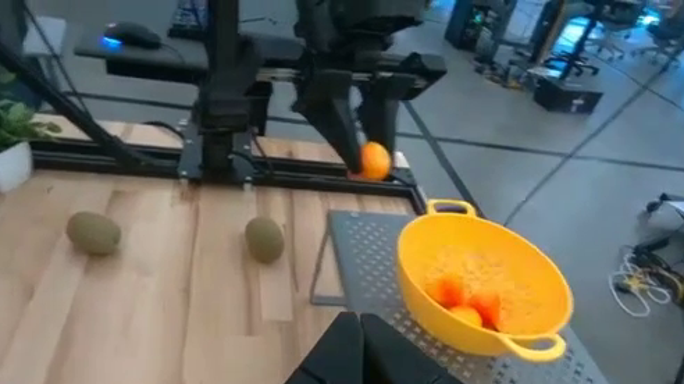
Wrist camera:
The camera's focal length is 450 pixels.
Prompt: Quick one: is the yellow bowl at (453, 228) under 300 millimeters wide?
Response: Yes.

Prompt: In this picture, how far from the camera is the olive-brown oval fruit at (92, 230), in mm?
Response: Around 591 millimeters.

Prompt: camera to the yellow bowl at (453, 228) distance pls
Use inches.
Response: It's 17.6 inches away.

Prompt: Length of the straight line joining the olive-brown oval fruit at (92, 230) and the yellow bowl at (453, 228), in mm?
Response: About 456 millimeters apart.

